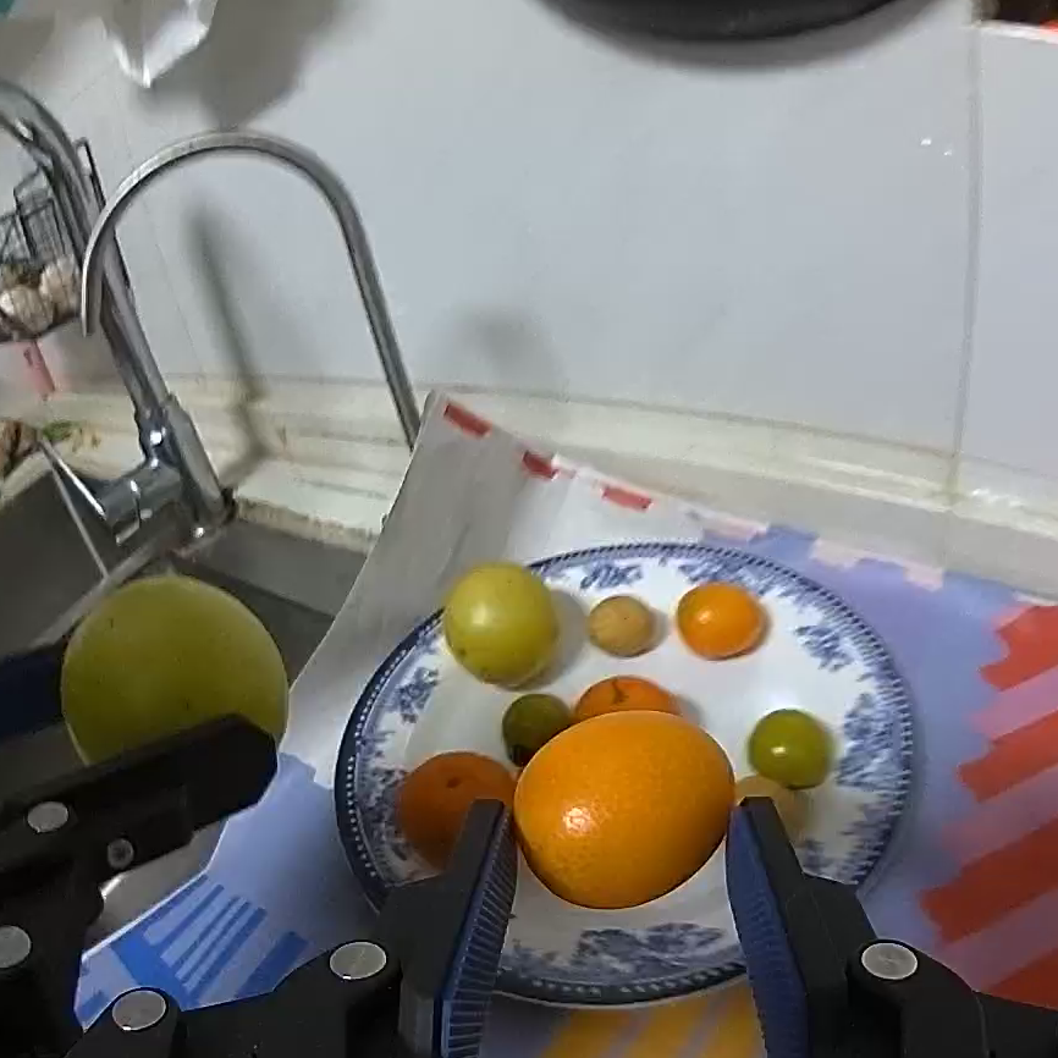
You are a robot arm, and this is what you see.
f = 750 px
1. Which way would a fan aimed from the tap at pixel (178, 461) at the small orange fruit at pixel (721, 621) push the air, right or left as seen by the camera?
Right
2. Picture a shutter sliding down over the image from the top. Which gets covered first: the tap or the small orange fruit at pixel (721, 621)?
The tap
3. Seen from the camera, which direction should I sweep my arm to get from the small orange fruit at pixel (721, 621) over to the tap: right or left?
Left
4. In a horizontally flipped, selfie-style version of this photo, is the plate at pixel (816, 660) on the left or right?
Left
5. Printing this photo line by line beginning at the top, would the tap start printing later than the small orange fruit at pixel (721, 621)?
No
6. Consider two claims. First: the small orange fruit at pixel (721, 621) is farther from the lens than the tap. Second: the tap is farther from the lens than the small orange fruit at pixel (721, 621). Which one is wrong, the first claim or the second claim?
The first claim
